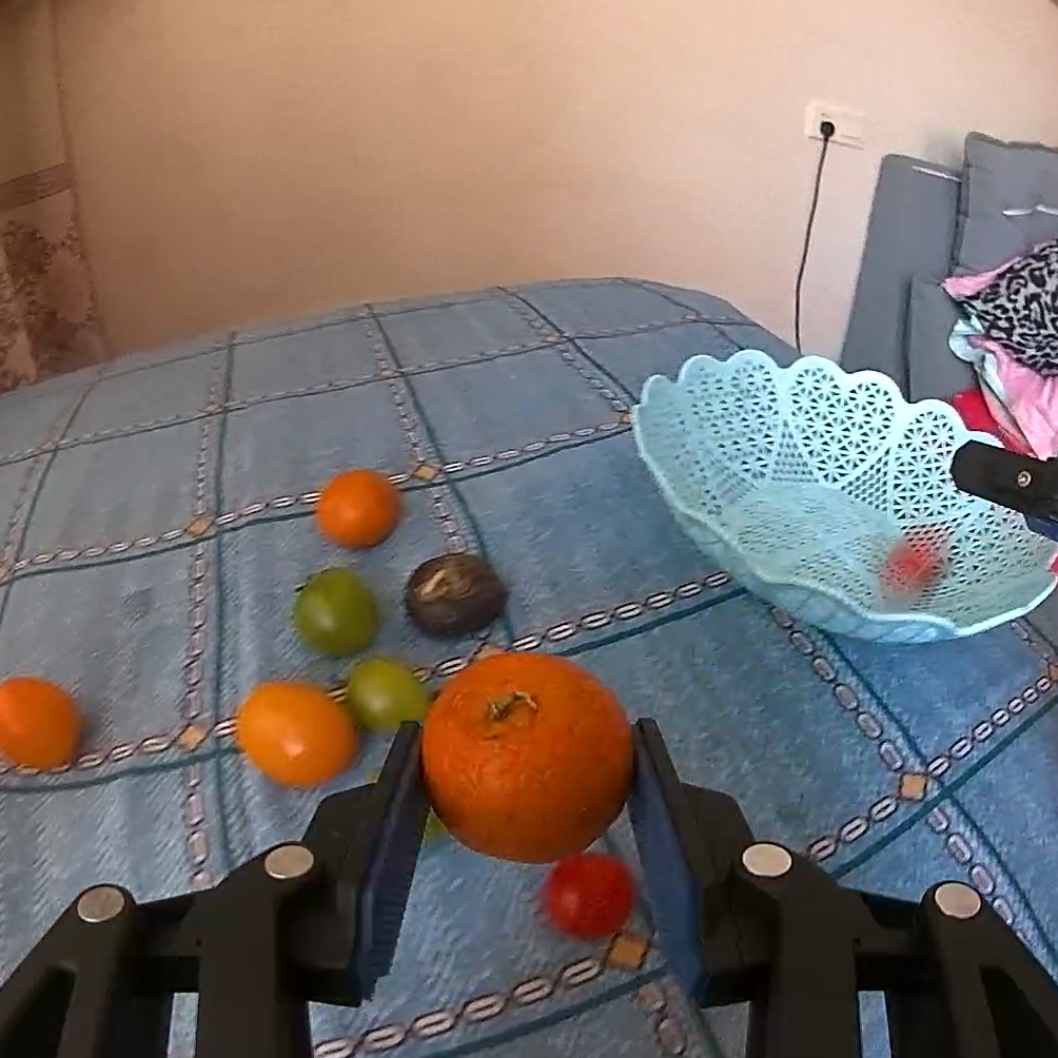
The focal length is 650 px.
If both were identical tools, which would look larger to this wrist camera, the dark brown fruit at <455, 592> or the tangerine at <525, 735>?
the tangerine

Printing this photo line by line beginning at the top, would the dark brown fruit at <455, 592> start printing earlier than the tomato at <589, 892>?
yes

Towing the tomato at <589, 892> and the dark brown fruit at <455, 592> away from the lens together, is the tomato at <589, 892> the trailing one?
yes

